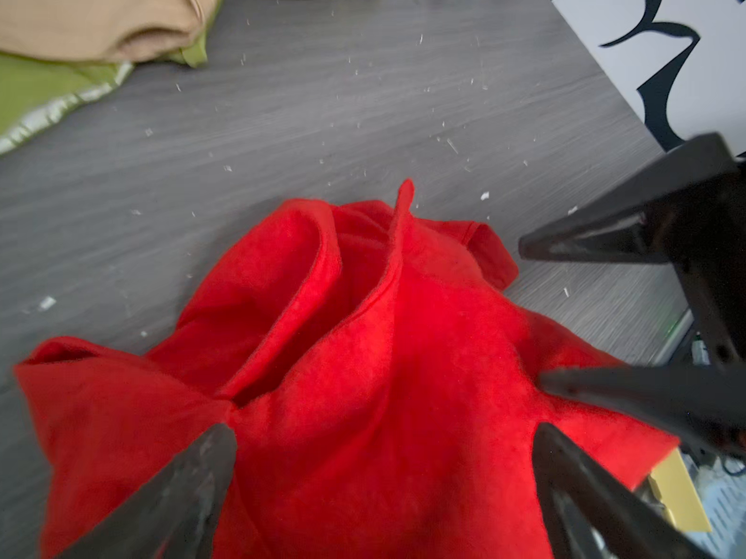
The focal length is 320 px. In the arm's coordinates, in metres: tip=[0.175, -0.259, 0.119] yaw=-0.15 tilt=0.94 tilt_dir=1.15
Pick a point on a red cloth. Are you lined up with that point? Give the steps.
Red cloth: at (352, 342)
Spot straight below the gripper: (310, 433)
Error right in the picture ≈ -0.003 m
Error up in the picture ≈ 0.032 m
Picture right, in the arm's axes = (cos(yaw), sin(yaw)) = (cos(-0.15), sin(-0.15)) = (0.989, -0.149)
Picture up, in the arm's axes = (-sin(yaw), cos(yaw)) = (0.149, 0.989)
Move = error right × picture right + error up × picture up = -0.003 × (0.989, -0.149) + 0.032 × (0.149, 0.989) = (0.002, 0.032) m
Goal = tip + move = (0.175, -0.259) + (0.002, 0.032) = (0.177, -0.227) m
Distance to move = √(0.002² + 0.032²) = 0.032 m
Lined up (within 0.02 m)? 0.032 ≥ 0.02, so no
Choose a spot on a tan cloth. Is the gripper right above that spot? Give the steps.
Tan cloth: at (45, 24)
Spot straight below the gripper: (310, 433)
Error right in the picture ≈ -0.183 m
Error up in the picture ≈ 0.215 m
Picture right, in the arm's axes = (cos(yaw), sin(yaw)) = (cos(-0.15), sin(-0.15)) = (0.989, -0.149)
Picture up, in the arm's axes = (-sin(yaw), cos(yaw)) = (0.149, 0.989)
Move = error right × picture right + error up × picture up = -0.183 × (0.989, -0.149) + 0.215 × (0.149, 0.989) = (-0.149, 0.240) m
Goal = tip + move = (0.175, -0.259) + (-0.149, 0.240) = (0.026, -0.019) m
Distance to move = √((-0.149)² + 0.240²) = 0.282 m
Lined up (within 0.02 m)? 0.282 ≥ 0.02, so no
